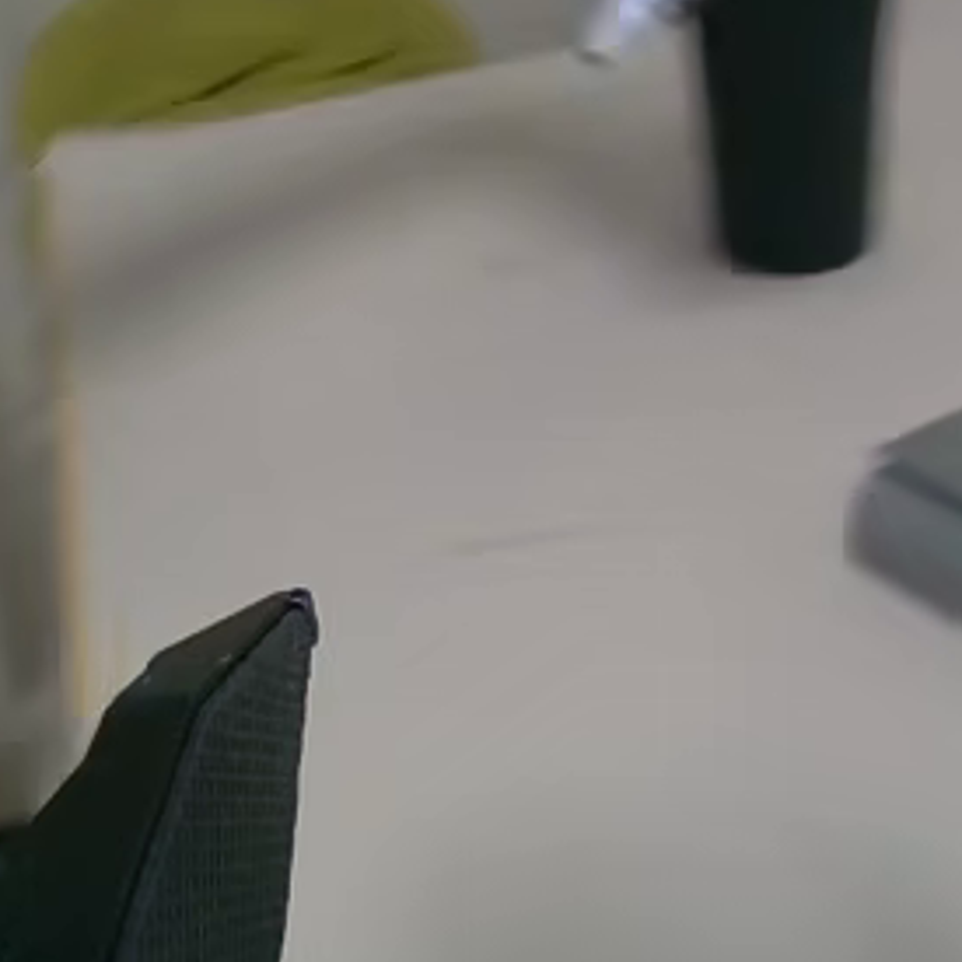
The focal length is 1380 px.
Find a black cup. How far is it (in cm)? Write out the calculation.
Pixel: (785, 26)
Endpoints: (705, 70), (872, 88)
Span in pixels = √((872 - 705)² + (88 - 70)²) = 168 px
Real span ≈ 5.7 cm
Depth = focal length · real span / span in pixels = 1380 · 5.7 / 168 = 46.8 cm
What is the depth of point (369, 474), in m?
0.418
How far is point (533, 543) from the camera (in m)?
0.380
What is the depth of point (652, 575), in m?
0.364
